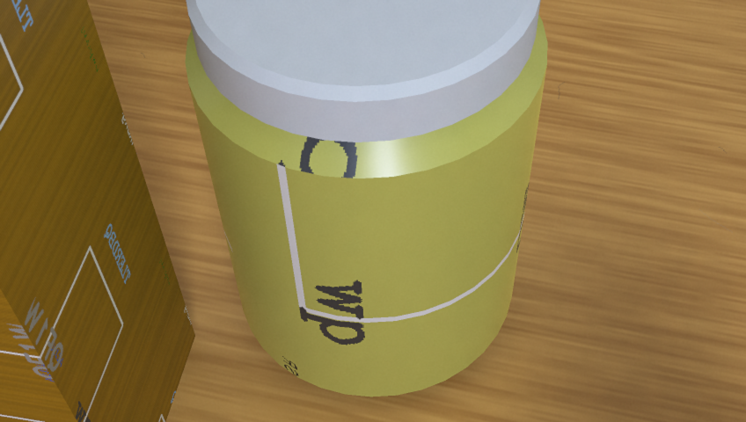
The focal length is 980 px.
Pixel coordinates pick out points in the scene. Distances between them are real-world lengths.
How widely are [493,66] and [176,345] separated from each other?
128 millimetres

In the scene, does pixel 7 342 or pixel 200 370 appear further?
pixel 200 370

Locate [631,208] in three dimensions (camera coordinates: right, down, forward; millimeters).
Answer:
(81, -1, 307)

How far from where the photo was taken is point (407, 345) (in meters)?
0.243

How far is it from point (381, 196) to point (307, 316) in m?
0.053

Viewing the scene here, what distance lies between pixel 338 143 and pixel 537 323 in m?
0.115

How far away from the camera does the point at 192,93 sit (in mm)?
209

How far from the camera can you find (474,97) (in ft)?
0.618

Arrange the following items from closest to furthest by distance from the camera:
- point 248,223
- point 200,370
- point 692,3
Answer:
point 248,223 < point 200,370 < point 692,3

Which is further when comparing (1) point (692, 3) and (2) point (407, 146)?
(1) point (692, 3)

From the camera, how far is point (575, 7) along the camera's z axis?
36.8 centimetres

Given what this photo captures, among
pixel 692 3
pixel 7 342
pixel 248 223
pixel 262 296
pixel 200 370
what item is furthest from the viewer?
pixel 692 3

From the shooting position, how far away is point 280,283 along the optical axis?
231mm

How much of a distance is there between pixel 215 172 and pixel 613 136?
15.8cm

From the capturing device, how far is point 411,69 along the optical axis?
0.595ft

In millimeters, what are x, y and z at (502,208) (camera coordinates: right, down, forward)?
(29, -1, 221)

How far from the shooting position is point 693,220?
304 millimetres

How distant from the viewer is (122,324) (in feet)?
0.738

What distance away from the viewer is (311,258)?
0.216 metres

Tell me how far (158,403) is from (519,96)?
12.7 centimetres

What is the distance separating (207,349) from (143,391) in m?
0.037

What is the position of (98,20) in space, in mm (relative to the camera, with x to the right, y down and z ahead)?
(-104, -72, 371)

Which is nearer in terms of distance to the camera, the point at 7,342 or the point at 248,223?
the point at 7,342
